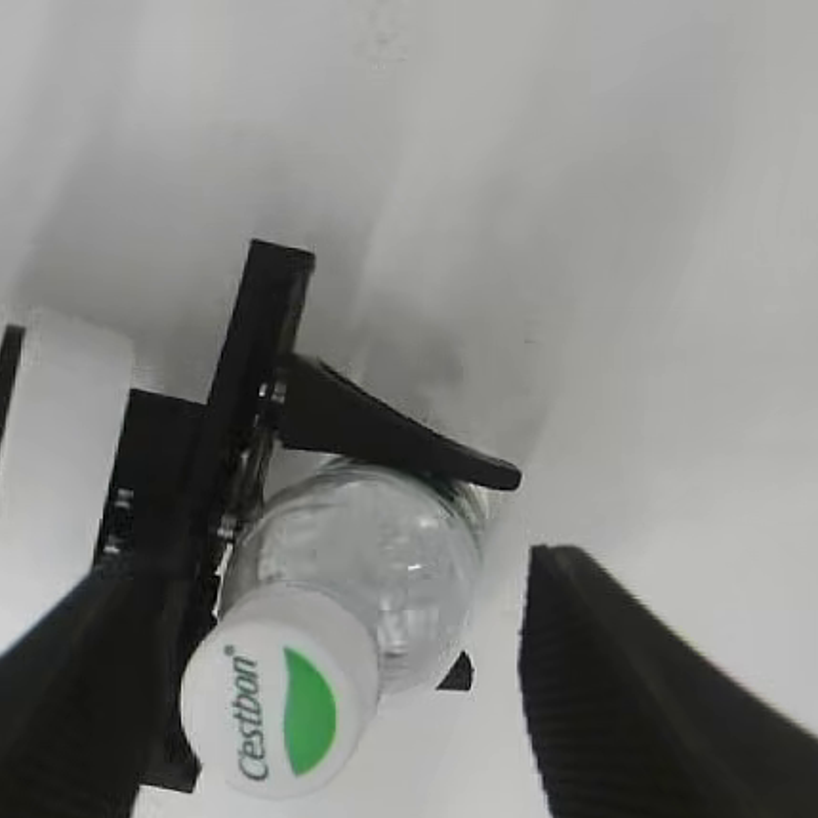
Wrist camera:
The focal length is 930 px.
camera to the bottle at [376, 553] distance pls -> 20.7 centimetres.
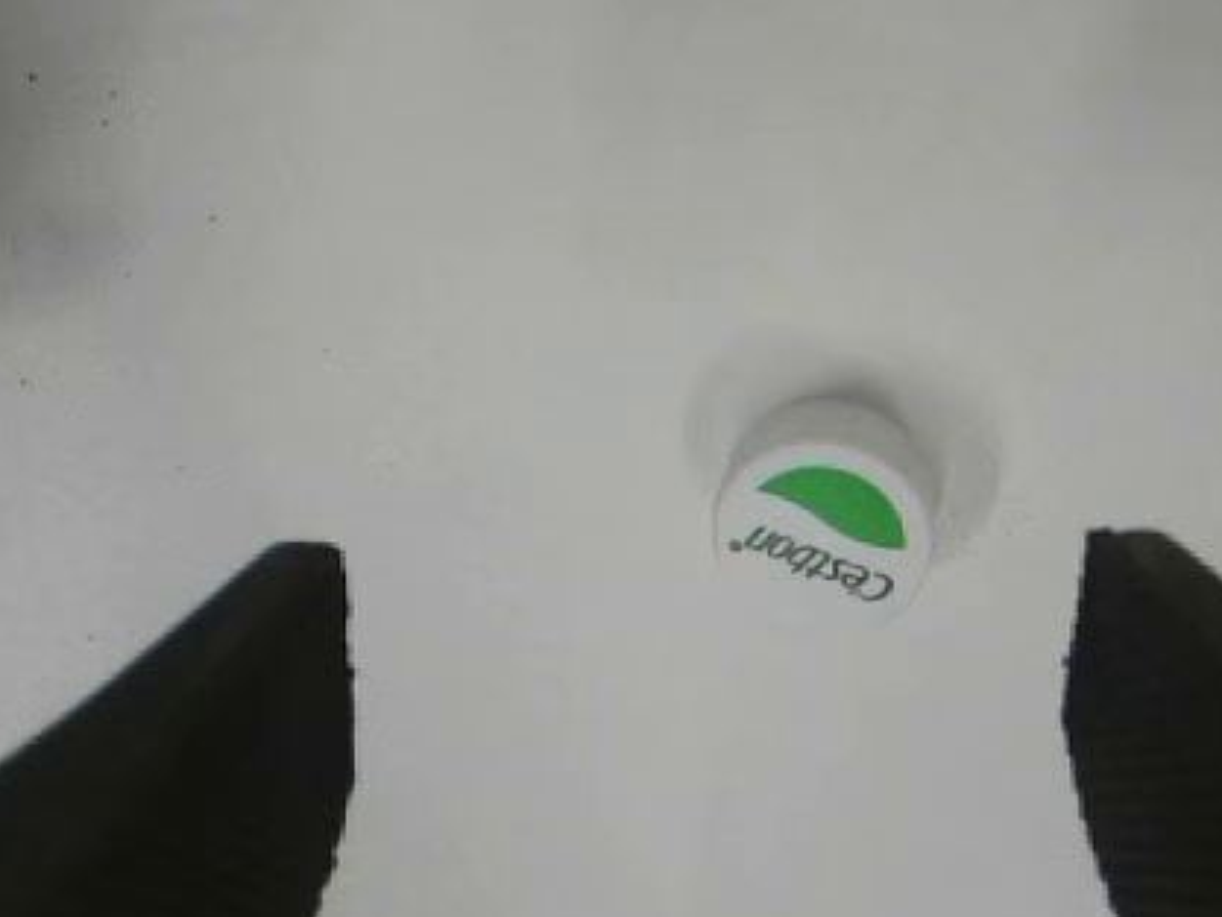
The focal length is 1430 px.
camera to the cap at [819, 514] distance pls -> 18.8 centimetres.
